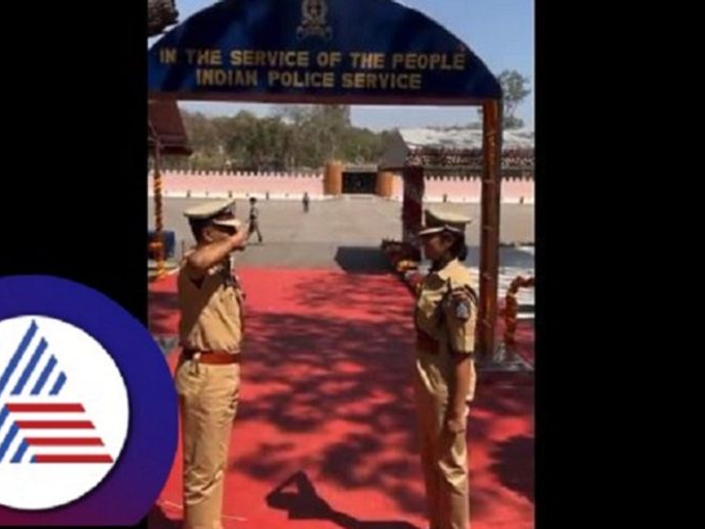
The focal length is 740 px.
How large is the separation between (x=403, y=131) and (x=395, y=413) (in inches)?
533

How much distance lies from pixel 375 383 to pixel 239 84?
296 cm

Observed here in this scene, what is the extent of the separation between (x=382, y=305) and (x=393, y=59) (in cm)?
510

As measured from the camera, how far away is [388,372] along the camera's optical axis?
7.13m

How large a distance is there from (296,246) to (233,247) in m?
17.1

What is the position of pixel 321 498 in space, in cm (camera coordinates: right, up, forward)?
(-18, -135, 426)

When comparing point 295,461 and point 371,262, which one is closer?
point 295,461

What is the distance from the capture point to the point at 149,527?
12.4 ft

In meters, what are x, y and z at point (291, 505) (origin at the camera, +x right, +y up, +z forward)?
(-0.34, -1.35, 4.15)

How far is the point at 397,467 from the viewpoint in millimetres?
4758

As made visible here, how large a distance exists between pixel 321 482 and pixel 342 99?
3.61m

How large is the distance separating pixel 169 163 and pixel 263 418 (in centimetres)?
5953

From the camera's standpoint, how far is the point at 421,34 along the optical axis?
21.9 ft

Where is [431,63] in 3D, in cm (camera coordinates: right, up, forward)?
(71, 181, 670)

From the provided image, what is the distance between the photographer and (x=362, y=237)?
24584 millimetres

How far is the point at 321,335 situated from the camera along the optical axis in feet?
28.8

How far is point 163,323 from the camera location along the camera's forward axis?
932 centimetres

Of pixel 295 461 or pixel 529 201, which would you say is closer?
pixel 295 461

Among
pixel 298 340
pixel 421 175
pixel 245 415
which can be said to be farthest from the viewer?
pixel 421 175

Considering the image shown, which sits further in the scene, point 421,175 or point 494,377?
point 421,175

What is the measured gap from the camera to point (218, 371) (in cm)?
358

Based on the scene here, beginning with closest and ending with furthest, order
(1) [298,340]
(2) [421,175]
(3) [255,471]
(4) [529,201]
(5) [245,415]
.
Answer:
1. (3) [255,471]
2. (5) [245,415]
3. (1) [298,340]
4. (2) [421,175]
5. (4) [529,201]

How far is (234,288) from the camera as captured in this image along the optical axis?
12.2ft
